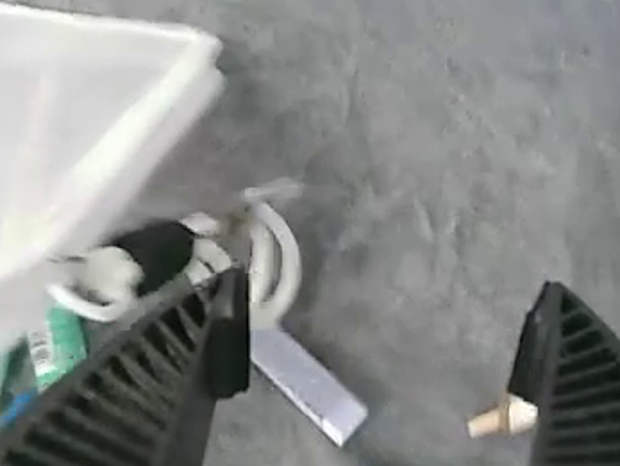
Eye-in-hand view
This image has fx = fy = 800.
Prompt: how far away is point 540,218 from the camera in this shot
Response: 30.6 centimeters.

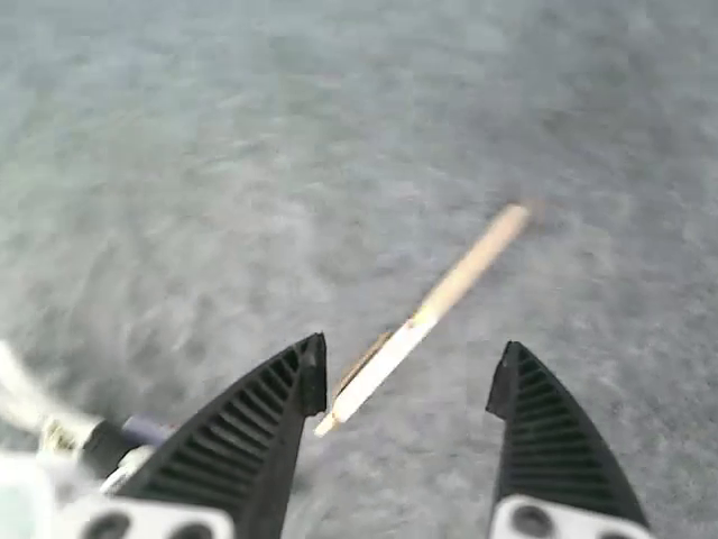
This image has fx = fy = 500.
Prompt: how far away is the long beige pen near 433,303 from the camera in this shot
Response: 23.5 centimeters.

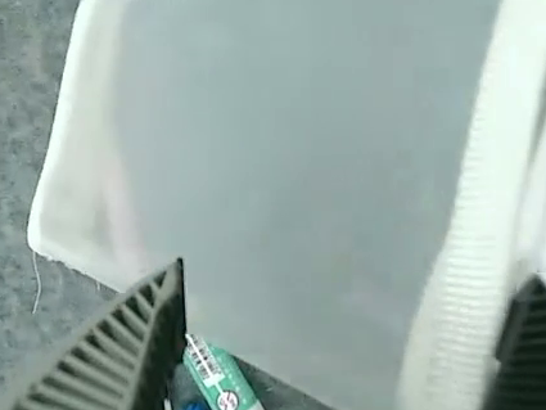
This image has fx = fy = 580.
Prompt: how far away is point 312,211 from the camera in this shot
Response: 18.8 centimeters.

